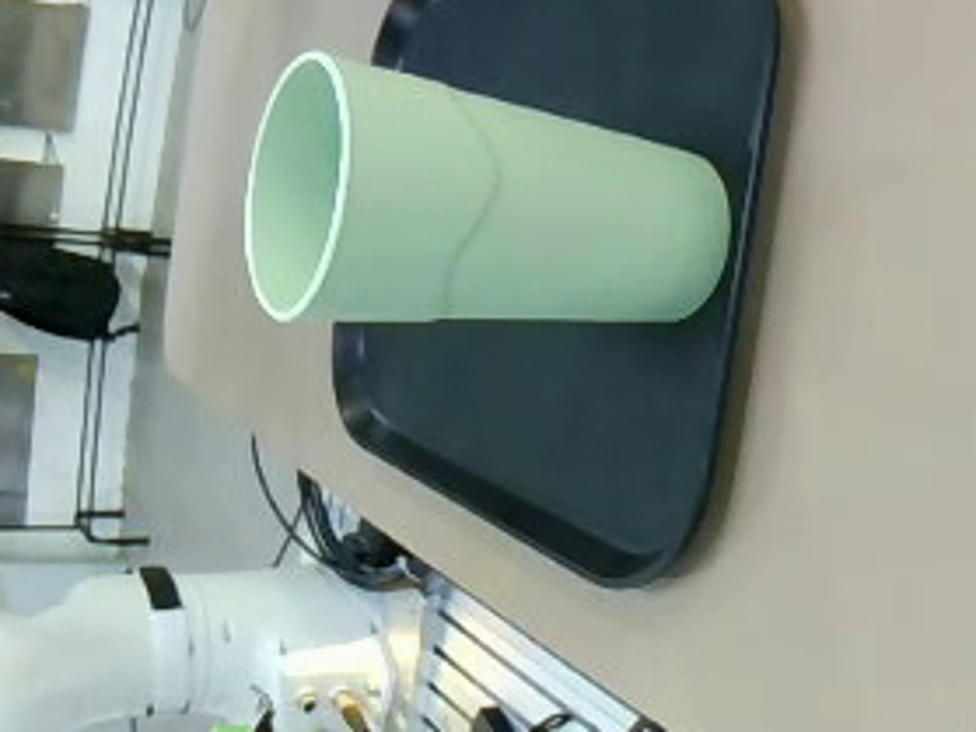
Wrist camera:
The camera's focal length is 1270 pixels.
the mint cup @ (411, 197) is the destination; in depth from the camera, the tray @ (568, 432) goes closer
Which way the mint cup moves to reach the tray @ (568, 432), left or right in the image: right.
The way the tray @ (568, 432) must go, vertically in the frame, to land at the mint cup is up.
